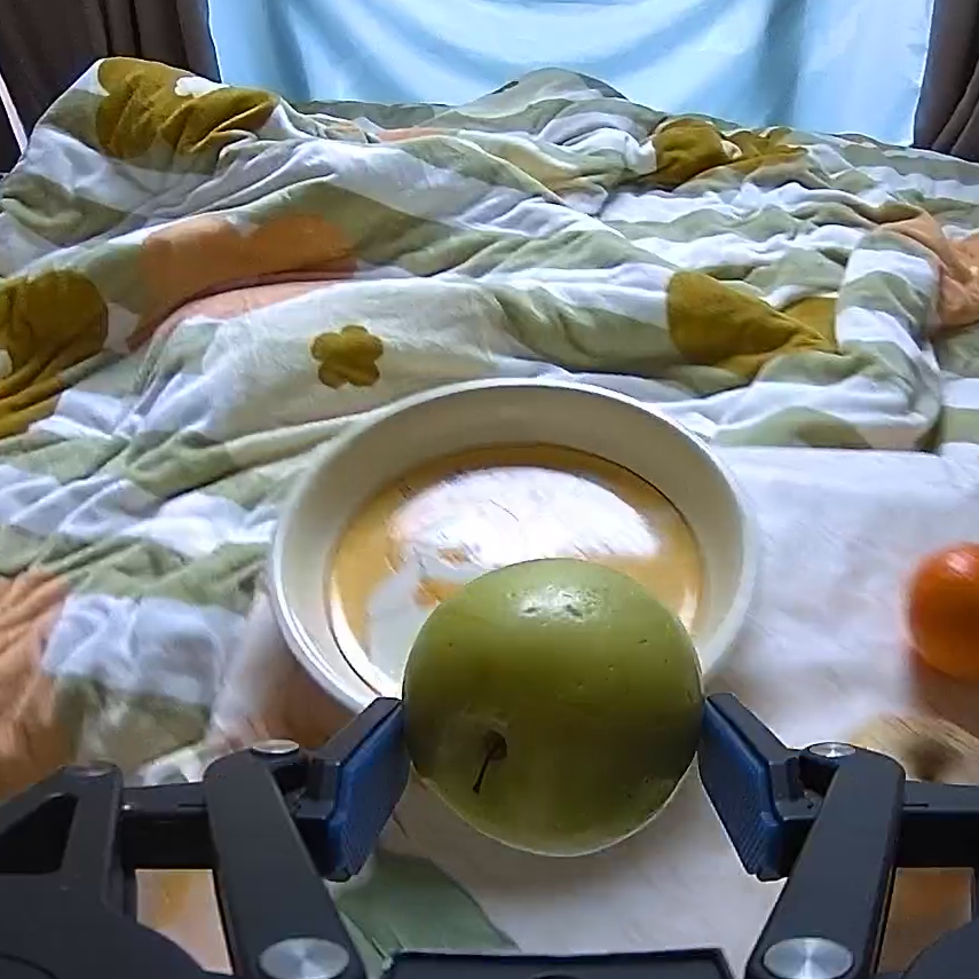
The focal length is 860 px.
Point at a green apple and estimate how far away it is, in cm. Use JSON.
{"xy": [552, 689], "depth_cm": 12.4}
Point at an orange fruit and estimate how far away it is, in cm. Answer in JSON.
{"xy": [971, 612], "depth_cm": 30.0}
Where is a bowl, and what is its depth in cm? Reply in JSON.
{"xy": [470, 416], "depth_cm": 40.2}
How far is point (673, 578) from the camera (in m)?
0.352
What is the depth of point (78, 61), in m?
1.132
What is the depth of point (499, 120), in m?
1.116
